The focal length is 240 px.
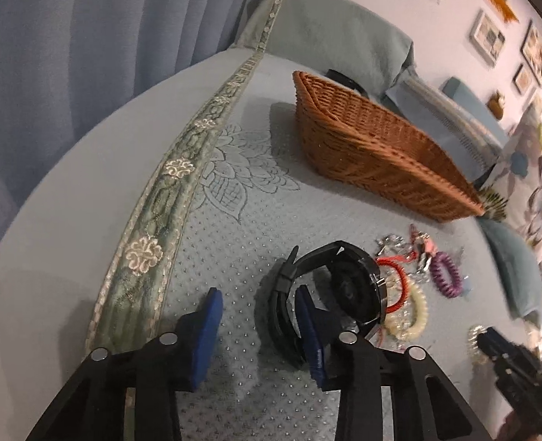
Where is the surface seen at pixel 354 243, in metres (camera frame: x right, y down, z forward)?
(0.067, 0.018, 0.182)

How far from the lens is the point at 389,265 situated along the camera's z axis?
16.0 cm

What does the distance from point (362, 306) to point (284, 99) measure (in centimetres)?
35.6

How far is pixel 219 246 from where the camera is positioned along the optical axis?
0.472 ft

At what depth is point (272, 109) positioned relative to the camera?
12.32 inches

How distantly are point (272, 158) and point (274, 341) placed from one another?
0.166 m

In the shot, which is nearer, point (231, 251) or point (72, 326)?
point (72, 326)

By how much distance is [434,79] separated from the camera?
39.76 inches

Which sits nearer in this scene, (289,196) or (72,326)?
(72,326)

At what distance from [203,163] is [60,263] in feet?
0.452

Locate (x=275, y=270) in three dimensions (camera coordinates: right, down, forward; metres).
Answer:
(0.003, 0.031, 0.144)

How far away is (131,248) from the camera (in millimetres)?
123

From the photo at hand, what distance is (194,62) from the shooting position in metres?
0.603

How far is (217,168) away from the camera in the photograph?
0.192m

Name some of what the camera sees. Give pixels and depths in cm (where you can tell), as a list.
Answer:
- embroidered border strip (152, 219): 14.1 cm
- black wristwatch (341, 285): 13.0 cm
- red cord (400, 285)
- blue curtain (67, 57)

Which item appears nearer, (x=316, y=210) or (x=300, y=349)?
(x=300, y=349)

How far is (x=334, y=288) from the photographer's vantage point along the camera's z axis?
138 millimetres

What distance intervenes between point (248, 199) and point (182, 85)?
11.19 inches
